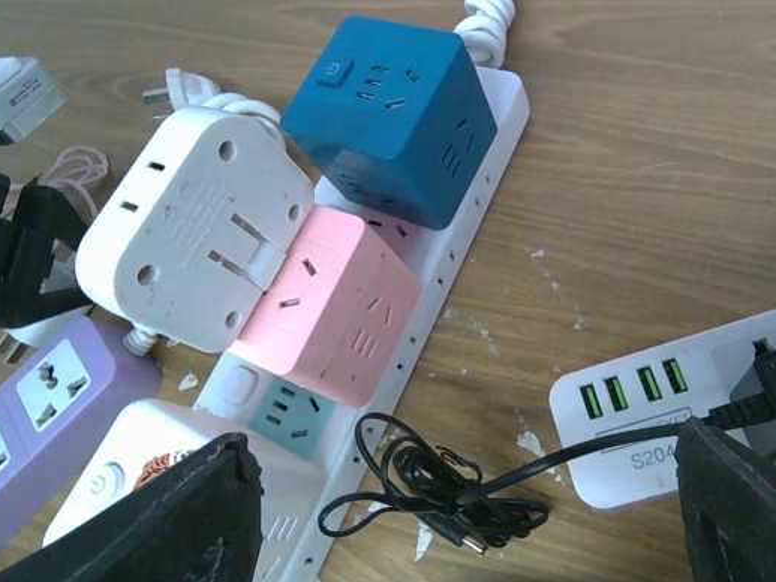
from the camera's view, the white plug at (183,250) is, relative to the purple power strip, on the right.
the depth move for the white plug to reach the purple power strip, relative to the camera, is farther
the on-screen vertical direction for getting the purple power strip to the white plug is up
